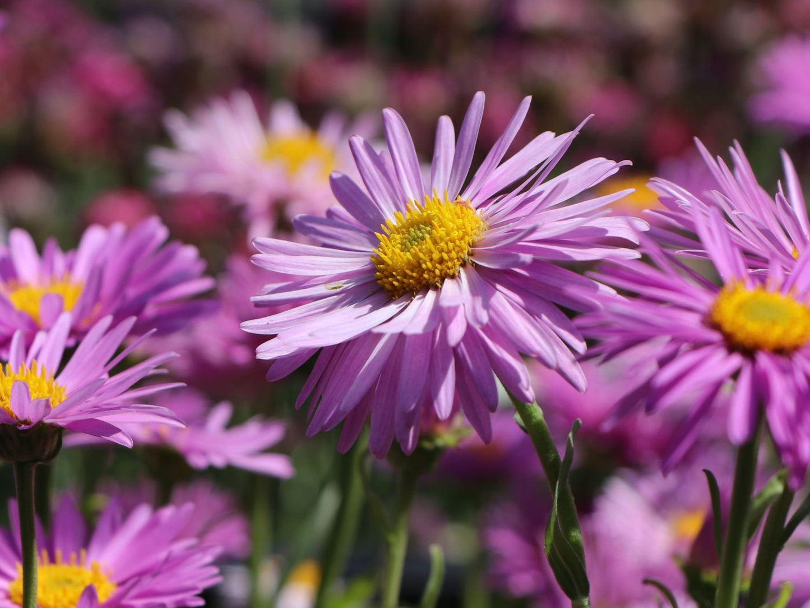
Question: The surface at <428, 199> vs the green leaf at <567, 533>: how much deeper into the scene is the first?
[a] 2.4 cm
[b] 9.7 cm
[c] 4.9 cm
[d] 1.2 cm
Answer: a

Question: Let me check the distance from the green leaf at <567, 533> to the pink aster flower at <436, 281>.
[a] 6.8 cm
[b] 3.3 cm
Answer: b

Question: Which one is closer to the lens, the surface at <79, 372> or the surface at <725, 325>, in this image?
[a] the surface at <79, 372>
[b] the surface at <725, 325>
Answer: b

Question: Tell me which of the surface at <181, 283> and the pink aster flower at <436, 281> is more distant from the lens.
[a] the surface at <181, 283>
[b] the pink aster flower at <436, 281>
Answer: a

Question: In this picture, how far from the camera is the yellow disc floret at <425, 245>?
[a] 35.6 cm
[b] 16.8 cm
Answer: b

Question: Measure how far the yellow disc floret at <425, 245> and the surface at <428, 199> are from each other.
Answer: 1.2 cm.

